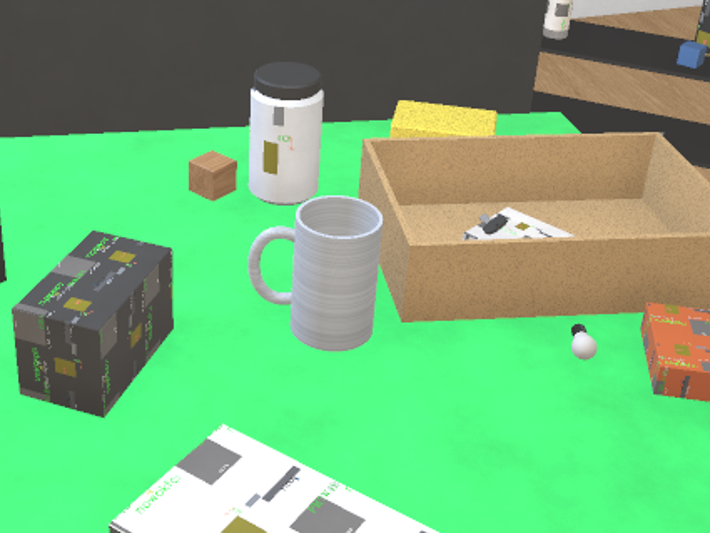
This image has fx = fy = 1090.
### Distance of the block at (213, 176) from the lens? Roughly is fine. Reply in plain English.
The camera sees the block at (213, 176) at a depth of 106cm.

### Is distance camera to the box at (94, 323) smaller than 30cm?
no

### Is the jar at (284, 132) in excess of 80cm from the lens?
yes

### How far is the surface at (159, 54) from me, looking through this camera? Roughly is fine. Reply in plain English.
The surface at (159, 54) has a depth from the camera of 127cm.

